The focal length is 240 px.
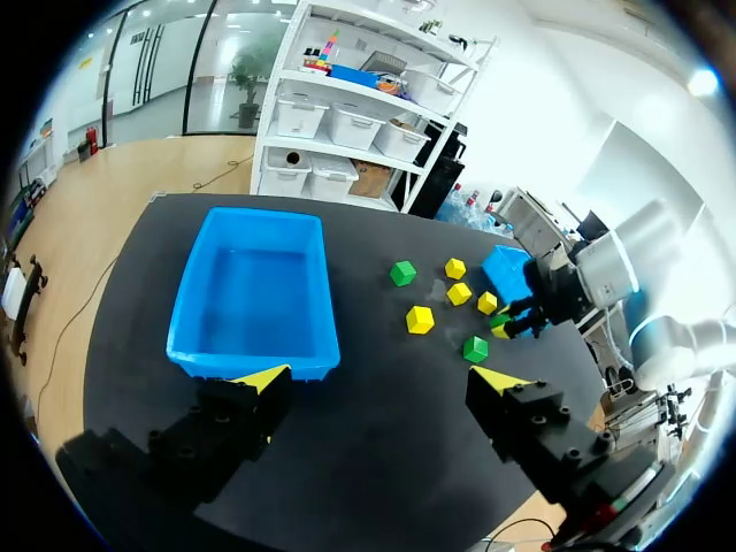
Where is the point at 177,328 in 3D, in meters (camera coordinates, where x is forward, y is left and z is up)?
(0.166, 0.190, -0.044)

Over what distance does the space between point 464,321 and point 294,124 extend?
1336 millimetres

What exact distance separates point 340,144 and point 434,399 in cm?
142.2

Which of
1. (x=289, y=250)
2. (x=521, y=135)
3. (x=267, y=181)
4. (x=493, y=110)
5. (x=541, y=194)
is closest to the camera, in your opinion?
(x=289, y=250)

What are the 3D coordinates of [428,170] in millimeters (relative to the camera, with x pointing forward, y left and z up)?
(1558, -345, 778)

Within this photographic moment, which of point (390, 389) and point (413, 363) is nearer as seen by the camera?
point (390, 389)

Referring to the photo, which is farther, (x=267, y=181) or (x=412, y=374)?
(x=267, y=181)

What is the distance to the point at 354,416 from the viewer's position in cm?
24.8

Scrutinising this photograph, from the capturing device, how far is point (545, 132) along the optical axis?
184.2 centimetres

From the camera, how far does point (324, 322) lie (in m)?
0.242

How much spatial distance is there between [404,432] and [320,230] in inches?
11.35

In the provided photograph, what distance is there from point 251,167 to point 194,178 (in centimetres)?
53.9

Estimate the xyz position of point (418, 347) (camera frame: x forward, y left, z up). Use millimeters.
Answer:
(349, -58, -99)

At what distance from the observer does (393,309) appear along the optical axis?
38.2 centimetres

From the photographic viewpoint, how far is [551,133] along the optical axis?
185.1 centimetres

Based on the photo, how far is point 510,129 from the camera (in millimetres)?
1806

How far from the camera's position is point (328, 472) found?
192 mm

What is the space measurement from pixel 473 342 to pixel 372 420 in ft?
0.668

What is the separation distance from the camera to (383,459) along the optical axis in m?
0.221

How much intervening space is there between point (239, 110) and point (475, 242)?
2966 mm

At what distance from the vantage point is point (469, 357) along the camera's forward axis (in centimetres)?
35.8

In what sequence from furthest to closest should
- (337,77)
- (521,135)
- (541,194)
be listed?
(541,194), (521,135), (337,77)

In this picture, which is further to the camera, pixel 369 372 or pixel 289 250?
pixel 289 250
